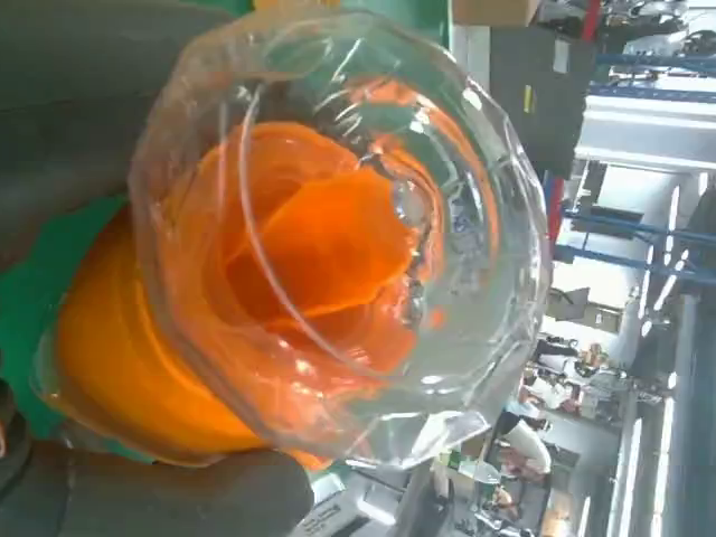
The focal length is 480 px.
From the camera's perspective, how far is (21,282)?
261mm

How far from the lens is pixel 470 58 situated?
92.3 centimetres

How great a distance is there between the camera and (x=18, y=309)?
0.858 feet

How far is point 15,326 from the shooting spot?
0.856 ft

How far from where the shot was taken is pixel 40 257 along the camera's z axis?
268 millimetres
